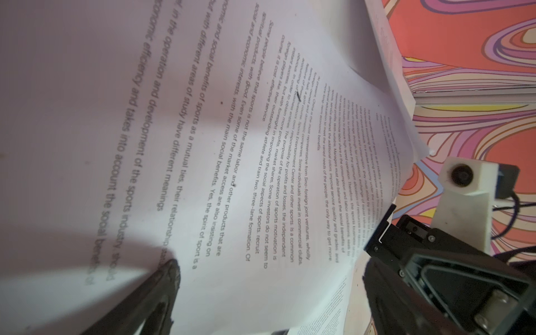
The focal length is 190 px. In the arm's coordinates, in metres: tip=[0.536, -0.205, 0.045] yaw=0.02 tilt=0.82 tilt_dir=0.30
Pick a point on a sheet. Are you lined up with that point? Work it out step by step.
Sheet: pixel (261, 145)
Spot straight below the gripper: (226, 241)
Error right in the picture ≈ 0.031 m
Error up in the picture ≈ 0.052 m
Picture right, in the arm's axes = (cos(yaw), sin(yaw)) = (cos(0.02), sin(0.02)) = (1.000, 0.020)
Picture up, in the arm's axes = (-sin(yaw), cos(yaw)) = (-0.020, 1.000)
Move = error right × picture right + error up × picture up = 0.031 × (1.000, 0.020) + 0.052 × (-0.020, 1.000) = (0.030, 0.053) m
Target = tip + move = (0.536, -0.205) + (0.030, 0.053) = (0.566, -0.152) m
Length of the move = √(0.030² + 0.053²) = 0.061 m
Lined up (within 0.02 m)? 0.061 ≥ 0.02, so no
